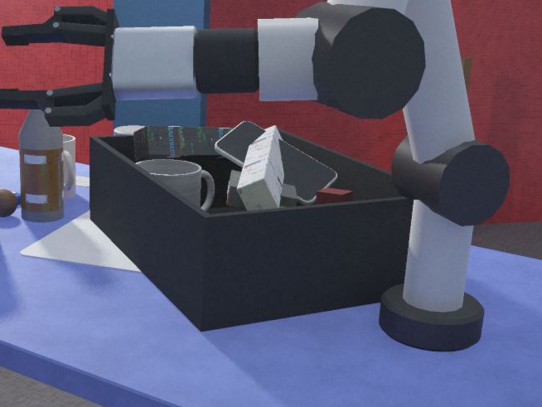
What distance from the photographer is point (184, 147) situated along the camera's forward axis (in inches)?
42.33

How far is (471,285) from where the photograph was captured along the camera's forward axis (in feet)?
3.183

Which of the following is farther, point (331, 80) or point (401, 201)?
point (401, 201)

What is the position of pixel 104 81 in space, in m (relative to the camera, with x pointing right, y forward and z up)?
(-0.123, 0.587, 0.090)

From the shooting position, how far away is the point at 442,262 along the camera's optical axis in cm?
78.1

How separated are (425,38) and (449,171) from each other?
0.403ft

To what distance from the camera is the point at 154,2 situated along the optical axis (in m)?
2.641

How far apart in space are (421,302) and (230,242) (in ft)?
0.659

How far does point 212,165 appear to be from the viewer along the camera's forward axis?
3.901ft

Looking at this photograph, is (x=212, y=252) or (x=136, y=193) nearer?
(x=212, y=252)

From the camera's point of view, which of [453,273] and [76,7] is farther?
[453,273]

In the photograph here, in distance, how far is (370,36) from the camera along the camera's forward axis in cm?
56.3

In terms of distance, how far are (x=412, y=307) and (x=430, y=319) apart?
30mm

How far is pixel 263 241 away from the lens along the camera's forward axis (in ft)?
2.622

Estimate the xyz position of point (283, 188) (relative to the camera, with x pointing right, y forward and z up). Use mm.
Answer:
(15, 992, 19)

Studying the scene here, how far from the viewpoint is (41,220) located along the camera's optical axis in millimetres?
1106

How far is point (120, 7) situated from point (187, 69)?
2245 millimetres
